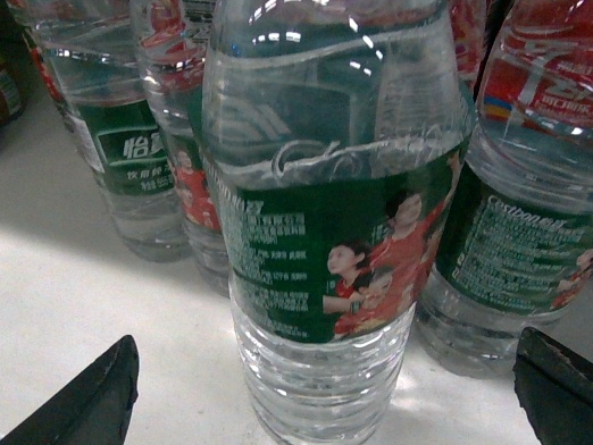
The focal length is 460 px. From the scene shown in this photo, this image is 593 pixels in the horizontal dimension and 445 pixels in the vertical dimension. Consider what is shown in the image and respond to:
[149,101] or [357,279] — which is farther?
[149,101]

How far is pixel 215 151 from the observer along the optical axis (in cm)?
9.3

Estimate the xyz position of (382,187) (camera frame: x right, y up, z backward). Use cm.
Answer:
(1.6, 0.6, -8.7)

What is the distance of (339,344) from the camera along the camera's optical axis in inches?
4.73

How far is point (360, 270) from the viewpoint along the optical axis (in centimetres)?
10.1

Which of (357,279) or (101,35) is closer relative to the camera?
(357,279)

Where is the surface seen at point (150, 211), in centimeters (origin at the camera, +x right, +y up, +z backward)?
(-8.2, 0.6, -25.3)

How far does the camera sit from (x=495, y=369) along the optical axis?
0.718 ft

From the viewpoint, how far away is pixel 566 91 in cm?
13.1

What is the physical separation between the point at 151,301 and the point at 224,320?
4.7 cm

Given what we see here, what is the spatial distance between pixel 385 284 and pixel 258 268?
3.1cm

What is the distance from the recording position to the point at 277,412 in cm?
16.9

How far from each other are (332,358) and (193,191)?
11.1cm

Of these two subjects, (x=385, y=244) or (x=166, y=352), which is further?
(x=166, y=352)

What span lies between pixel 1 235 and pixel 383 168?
12.44 inches

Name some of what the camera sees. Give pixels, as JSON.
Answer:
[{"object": "water", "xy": [324, 248]}]

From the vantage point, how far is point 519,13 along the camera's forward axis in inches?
5.39

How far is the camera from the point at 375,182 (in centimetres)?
8.6
